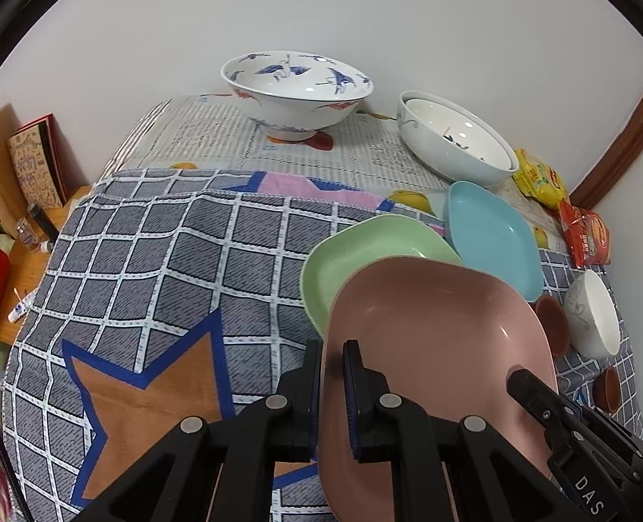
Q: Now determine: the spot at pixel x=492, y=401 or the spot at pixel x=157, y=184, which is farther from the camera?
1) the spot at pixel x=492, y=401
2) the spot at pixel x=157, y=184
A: 2)
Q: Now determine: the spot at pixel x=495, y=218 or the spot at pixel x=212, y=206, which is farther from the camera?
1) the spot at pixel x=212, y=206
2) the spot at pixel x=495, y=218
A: 2)
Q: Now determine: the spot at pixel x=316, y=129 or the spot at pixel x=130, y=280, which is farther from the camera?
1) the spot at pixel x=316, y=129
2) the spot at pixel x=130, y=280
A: 1)
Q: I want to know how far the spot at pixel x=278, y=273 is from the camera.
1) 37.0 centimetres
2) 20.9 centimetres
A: 2)
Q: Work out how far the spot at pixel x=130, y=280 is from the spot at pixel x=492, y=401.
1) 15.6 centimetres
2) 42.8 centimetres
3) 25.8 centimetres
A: 3)
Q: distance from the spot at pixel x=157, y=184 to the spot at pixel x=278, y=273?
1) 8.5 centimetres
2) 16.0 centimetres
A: 2)
